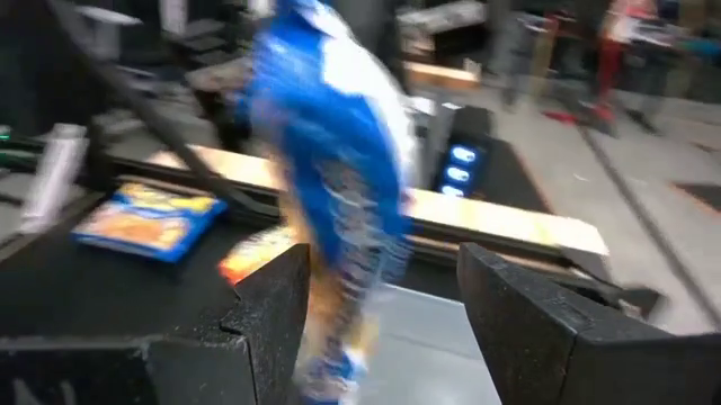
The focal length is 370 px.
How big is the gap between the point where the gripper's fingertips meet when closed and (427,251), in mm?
386

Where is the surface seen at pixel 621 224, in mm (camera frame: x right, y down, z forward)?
(1546, 135, 2142)

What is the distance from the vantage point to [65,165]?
49.7 cm

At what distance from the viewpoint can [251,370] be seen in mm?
63

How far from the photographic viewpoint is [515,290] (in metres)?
0.08

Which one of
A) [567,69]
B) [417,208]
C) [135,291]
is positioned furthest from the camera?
[567,69]

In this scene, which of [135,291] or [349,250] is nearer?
[349,250]

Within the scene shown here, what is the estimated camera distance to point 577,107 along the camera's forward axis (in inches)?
147.68

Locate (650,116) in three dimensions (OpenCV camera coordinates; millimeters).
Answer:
(3074, -894, 3827)

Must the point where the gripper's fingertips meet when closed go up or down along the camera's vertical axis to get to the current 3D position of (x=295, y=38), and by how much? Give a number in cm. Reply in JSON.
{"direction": "up", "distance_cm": 6.1}

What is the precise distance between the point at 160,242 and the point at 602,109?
14.057 ft

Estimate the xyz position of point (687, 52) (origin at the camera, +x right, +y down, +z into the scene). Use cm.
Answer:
(300.7, -136.1, 332.9)

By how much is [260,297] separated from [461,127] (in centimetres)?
190.1

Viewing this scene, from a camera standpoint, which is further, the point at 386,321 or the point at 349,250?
the point at 386,321

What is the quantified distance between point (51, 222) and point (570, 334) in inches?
24.39

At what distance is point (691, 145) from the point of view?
10.928 ft

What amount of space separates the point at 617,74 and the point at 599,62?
0.32 m

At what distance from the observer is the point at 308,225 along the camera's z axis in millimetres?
101

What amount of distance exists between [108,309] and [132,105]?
0.824 feet

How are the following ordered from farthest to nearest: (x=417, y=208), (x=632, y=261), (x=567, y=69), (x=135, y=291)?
(x=567, y=69) → (x=632, y=261) → (x=417, y=208) → (x=135, y=291)

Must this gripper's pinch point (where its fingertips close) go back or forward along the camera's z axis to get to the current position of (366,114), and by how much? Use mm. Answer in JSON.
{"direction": "back", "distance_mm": 20}

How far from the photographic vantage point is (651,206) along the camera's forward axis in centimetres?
235.1

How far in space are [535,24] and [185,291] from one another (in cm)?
388.5

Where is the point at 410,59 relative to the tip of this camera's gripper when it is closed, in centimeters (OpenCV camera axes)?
(1.9, -9.8, 9.6)

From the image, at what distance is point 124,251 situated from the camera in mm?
442

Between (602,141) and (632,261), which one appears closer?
(632,261)

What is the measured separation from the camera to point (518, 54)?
3.67m
